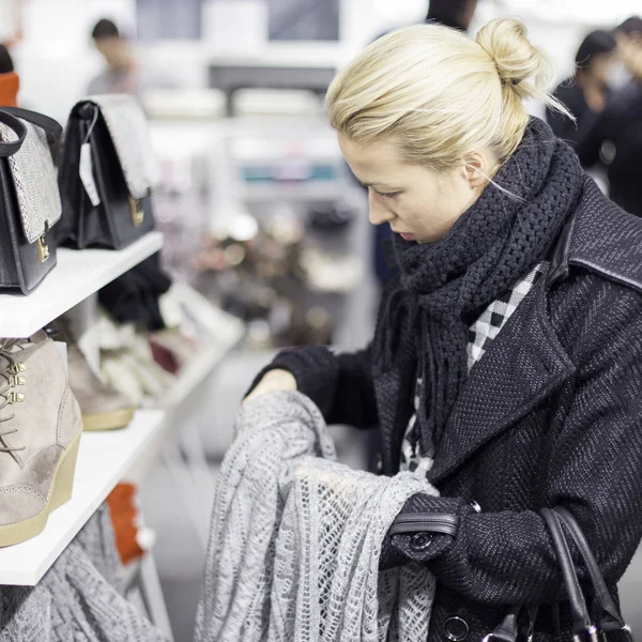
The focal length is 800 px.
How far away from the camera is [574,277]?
41.8 inches

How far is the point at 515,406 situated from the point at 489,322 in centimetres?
14

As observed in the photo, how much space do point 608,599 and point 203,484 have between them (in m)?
2.31

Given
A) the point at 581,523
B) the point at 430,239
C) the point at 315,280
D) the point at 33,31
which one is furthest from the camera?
the point at 33,31

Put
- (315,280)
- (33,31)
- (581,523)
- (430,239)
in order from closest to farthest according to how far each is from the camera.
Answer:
1. (581,523)
2. (430,239)
3. (315,280)
4. (33,31)

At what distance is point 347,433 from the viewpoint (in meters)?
3.45

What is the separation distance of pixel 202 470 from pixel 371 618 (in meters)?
2.18

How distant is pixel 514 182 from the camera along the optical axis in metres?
1.08

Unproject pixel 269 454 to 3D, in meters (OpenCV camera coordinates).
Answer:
(-0.08, 0.20, 1.20)

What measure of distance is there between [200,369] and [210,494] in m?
0.87

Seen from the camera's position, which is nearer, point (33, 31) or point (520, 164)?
point (520, 164)

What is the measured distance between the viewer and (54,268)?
1247 millimetres

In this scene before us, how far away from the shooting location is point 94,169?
1443 mm

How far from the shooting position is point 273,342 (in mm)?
3771

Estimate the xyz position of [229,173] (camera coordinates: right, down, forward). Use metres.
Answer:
(-0.42, -0.68, 3.72)

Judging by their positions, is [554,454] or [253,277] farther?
[253,277]

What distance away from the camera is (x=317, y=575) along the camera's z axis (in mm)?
1130

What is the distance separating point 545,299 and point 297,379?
0.49 meters

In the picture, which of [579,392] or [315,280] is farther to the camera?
[315,280]

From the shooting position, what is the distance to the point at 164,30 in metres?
4.55

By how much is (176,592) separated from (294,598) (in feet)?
4.56

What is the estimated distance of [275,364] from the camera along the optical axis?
1.43 meters

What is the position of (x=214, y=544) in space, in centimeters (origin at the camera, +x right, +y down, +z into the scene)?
(-17, 35, 126)
